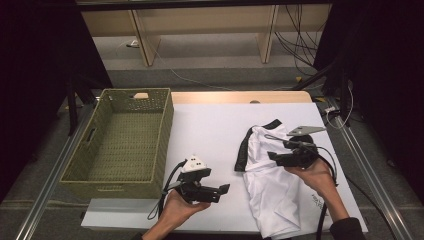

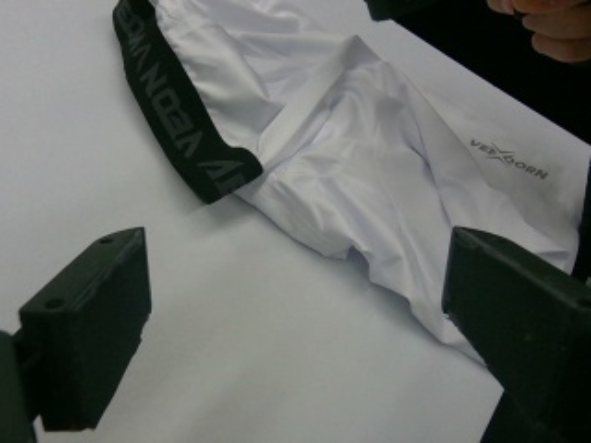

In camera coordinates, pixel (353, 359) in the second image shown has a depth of 0.203 meters.
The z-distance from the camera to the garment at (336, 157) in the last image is 0.273 meters.
